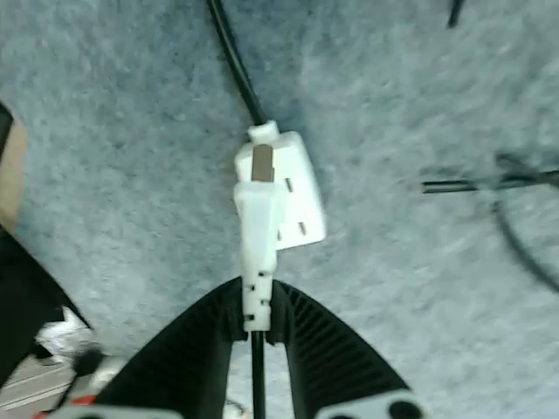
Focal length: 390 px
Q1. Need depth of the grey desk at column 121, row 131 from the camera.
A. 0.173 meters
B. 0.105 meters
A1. A

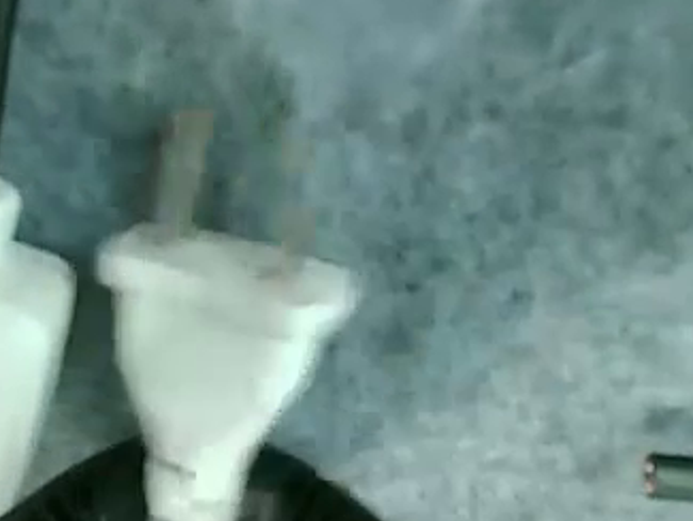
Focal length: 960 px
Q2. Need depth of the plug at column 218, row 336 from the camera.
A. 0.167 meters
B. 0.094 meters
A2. B

